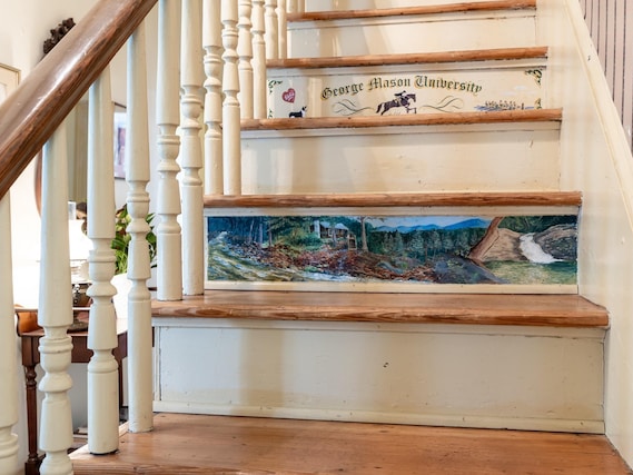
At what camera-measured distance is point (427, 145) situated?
154 centimetres

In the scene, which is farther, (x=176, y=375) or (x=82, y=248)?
(x=82, y=248)

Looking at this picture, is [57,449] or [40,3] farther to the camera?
[40,3]

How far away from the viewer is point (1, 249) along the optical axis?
764 millimetres

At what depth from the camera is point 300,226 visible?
136cm

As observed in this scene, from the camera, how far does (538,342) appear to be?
1.06 m

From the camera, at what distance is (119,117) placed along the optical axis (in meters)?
3.63

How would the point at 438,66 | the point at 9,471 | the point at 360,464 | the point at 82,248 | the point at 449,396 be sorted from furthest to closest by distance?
the point at 82,248, the point at 438,66, the point at 449,396, the point at 360,464, the point at 9,471

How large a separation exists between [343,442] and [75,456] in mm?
427

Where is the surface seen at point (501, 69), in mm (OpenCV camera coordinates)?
(530, -483, 1730)

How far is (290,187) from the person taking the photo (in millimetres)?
1590

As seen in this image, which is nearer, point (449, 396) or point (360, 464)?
point (360, 464)

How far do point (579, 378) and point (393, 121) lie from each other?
763 millimetres

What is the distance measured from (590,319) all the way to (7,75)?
2587 mm

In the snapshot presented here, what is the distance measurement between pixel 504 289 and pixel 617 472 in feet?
1.53

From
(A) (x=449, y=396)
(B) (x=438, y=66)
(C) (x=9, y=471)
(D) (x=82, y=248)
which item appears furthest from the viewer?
(D) (x=82, y=248)

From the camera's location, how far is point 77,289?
2.83 m

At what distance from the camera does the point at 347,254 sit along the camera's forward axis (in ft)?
4.41

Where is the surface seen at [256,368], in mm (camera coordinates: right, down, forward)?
(-114, 250, 1151)

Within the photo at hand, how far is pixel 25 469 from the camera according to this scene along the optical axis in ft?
8.93

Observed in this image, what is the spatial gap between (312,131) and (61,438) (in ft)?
3.16

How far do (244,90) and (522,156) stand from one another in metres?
0.73

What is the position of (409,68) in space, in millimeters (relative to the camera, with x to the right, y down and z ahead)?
(280, -507, 1807)
